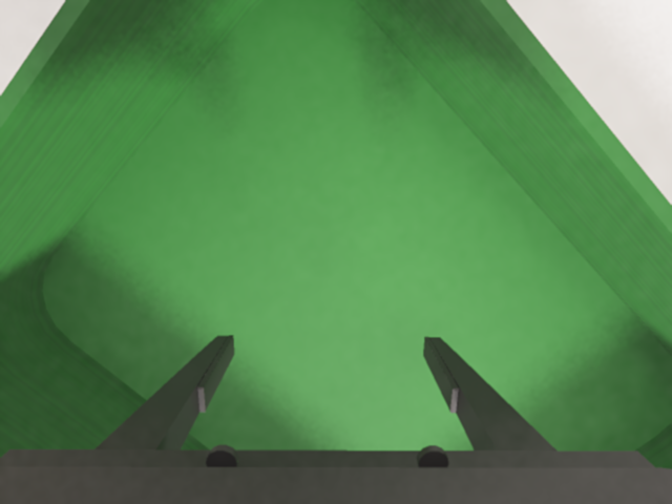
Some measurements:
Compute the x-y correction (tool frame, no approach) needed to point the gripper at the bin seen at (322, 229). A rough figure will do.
left 0 centimeters; up 3 centimeters
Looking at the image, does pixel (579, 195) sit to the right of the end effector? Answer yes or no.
yes
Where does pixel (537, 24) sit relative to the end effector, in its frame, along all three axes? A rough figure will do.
right 9 centimeters; up 11 centimeters; forward 6 centimeters
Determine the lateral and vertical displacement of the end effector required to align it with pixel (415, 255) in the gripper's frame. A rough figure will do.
right 4 centimeters; up 2 centimeters
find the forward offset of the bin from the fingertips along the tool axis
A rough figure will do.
6 centimeters
